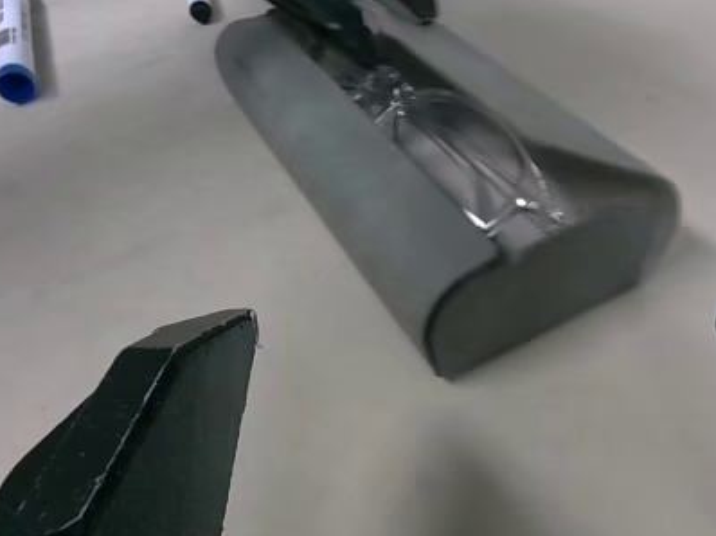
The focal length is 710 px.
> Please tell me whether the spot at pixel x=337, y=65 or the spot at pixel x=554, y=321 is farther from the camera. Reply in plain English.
The spot at pixel x=337, y=65 is more distant.
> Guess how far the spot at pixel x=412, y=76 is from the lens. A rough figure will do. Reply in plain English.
I'd estimate 18 cm.
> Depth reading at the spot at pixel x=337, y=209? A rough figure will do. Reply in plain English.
Around 16 cm.
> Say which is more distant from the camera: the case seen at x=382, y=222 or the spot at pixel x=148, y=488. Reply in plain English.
the case seen at x=382, y=222
